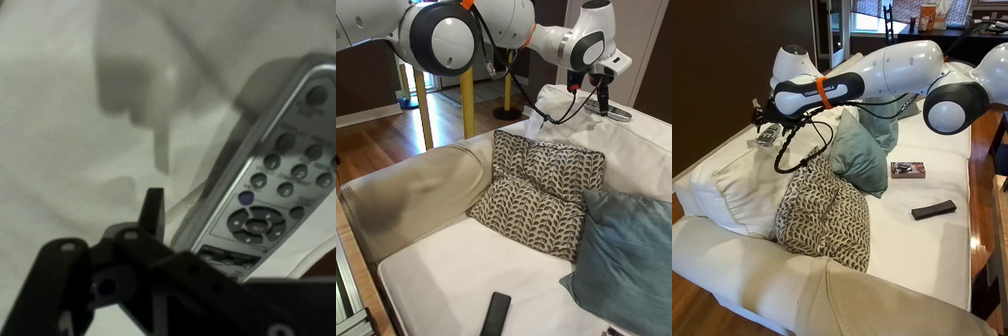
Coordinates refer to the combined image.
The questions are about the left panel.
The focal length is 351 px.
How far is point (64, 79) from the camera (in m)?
0.177
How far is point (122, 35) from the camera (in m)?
0.168
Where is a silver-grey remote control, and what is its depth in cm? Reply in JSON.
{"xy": [280, 180], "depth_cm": 15.3}
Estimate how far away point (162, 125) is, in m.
0.178
